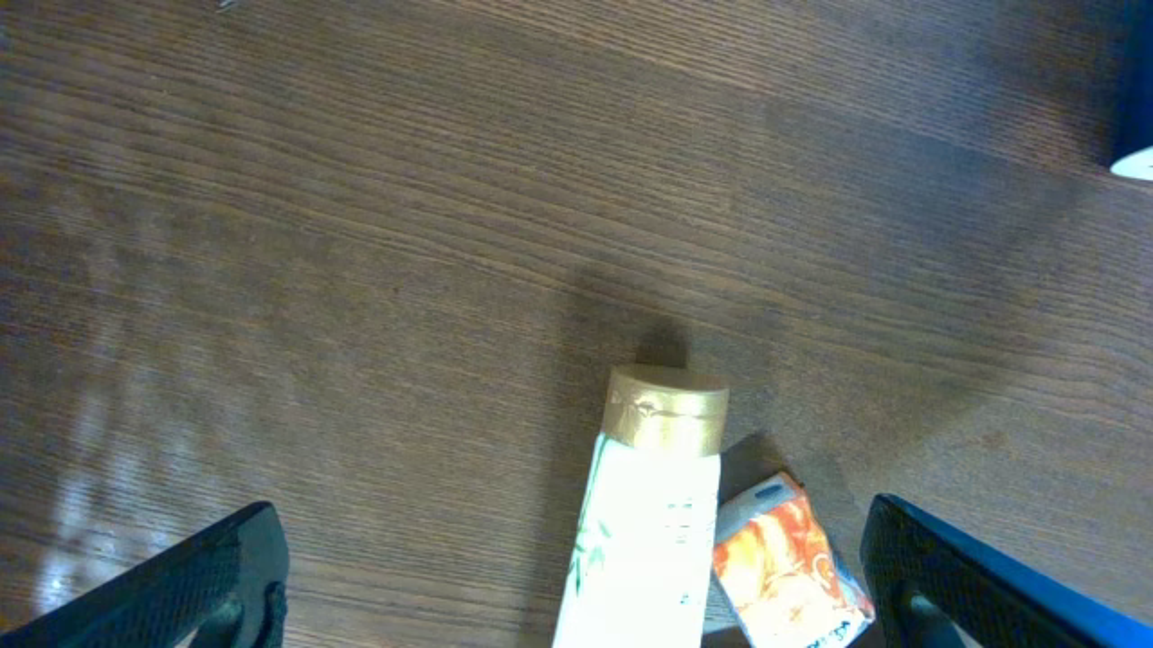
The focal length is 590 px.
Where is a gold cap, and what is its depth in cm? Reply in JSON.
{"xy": [667, 405], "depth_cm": 21.6}
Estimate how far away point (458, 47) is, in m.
0.245
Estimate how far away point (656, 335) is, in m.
0.260
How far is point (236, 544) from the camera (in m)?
0.081
